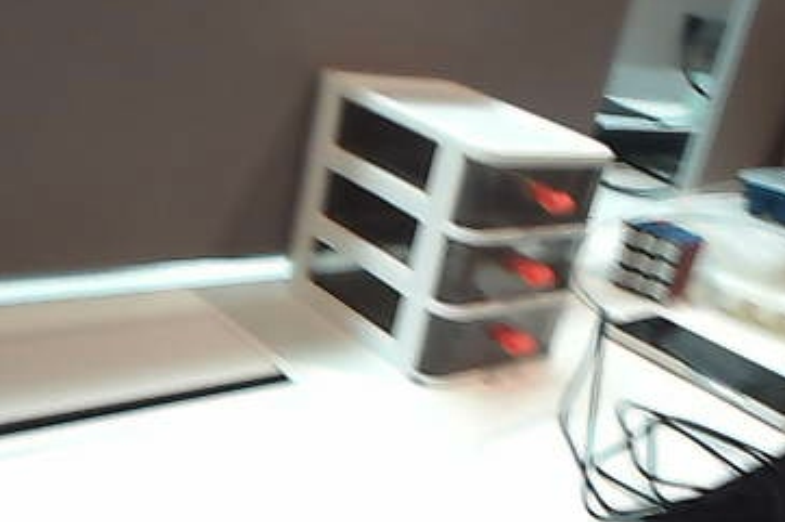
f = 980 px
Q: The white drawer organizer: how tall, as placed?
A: roughly 15.5cm
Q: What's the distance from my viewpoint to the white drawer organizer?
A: roughly 58.6cm
